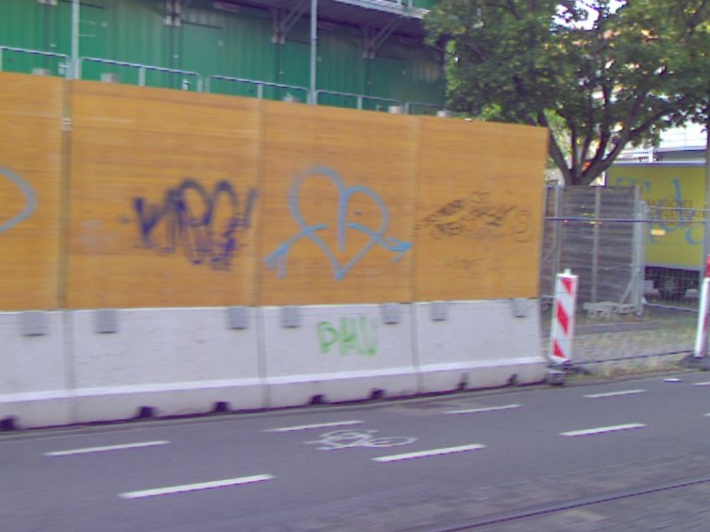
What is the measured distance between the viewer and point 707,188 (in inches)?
814

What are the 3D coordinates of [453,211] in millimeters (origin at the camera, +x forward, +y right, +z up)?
(10890, 1103, 605)

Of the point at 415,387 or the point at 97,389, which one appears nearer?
the point at 97,389

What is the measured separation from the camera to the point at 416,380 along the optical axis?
10.5 meters

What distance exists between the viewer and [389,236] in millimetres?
10373

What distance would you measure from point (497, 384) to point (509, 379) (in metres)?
0.27

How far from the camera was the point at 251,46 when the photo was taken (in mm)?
17996

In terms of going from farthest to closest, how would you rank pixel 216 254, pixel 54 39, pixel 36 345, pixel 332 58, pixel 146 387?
pixel 332 58 → pixel 54 39 → pixel 216 254 → pixel 146 387 → pixel 36 345

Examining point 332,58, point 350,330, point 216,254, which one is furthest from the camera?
point 332,58

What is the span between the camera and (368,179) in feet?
33.2

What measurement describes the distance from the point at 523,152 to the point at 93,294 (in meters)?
5.62

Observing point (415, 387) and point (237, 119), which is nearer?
point (237, 119)

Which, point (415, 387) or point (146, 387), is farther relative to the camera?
point (415, 387)

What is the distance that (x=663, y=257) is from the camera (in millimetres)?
24107

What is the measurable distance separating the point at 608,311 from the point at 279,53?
7962 mm

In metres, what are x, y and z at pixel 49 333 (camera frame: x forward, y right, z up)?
(8.05, -2.72, -0.58)

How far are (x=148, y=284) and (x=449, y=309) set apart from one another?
12.4 feet

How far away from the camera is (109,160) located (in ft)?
27.4

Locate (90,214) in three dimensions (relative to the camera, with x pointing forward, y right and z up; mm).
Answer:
(8292, -2428, 446)

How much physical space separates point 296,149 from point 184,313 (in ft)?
6.64

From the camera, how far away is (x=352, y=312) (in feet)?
33.0

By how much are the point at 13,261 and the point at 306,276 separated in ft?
10.1

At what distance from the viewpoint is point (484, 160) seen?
11086mm
